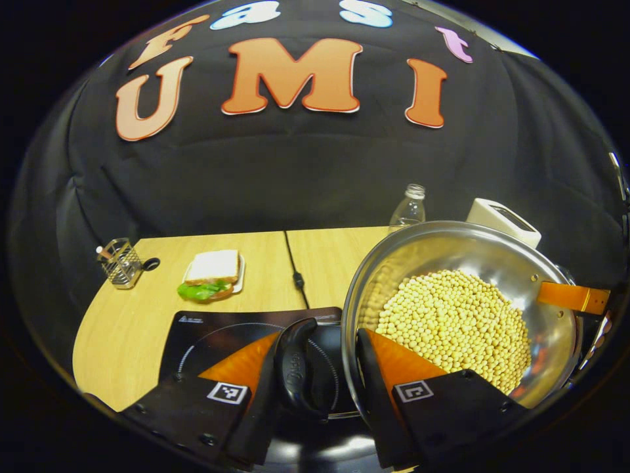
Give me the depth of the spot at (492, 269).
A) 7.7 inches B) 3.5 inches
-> A) 7.7 inches
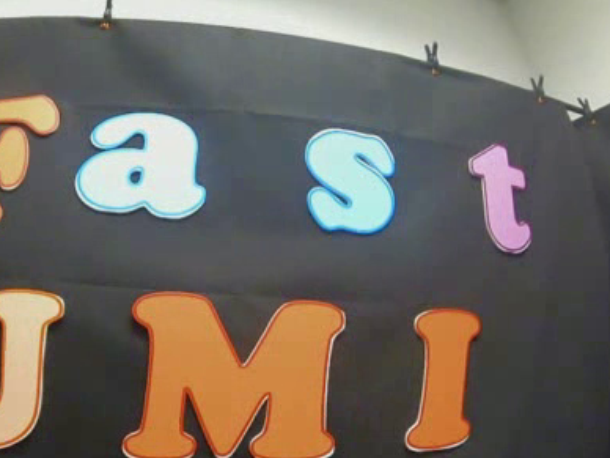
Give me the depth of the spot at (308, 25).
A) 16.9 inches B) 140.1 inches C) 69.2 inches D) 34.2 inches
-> C) 69.2 inches
